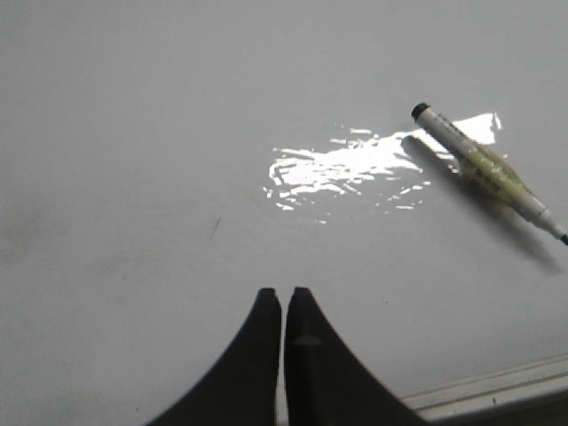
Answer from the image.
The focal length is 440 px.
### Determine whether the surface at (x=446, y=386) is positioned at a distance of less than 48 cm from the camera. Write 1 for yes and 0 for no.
1

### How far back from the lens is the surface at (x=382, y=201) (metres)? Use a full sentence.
The surface at (x=382, y=201) lies at roughly 0.292 m from the camera.

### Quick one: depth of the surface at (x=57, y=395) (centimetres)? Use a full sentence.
Looking through the camera, the surface at (x=57, y=395) is about 25.0 cm away.

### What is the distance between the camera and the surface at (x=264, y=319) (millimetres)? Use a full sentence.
Along the camera's viewing axis, the surface at (x=264, y=319) is 94 mm out.

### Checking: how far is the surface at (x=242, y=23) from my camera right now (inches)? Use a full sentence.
From where the picture was taken, the surface at (x=242, y=23) is about 14.5 in away.

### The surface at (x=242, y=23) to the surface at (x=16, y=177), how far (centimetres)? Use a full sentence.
The distance of the surface at (x=242, y=23) from the surface at (x=16, y=177) is about 21.0 cm.

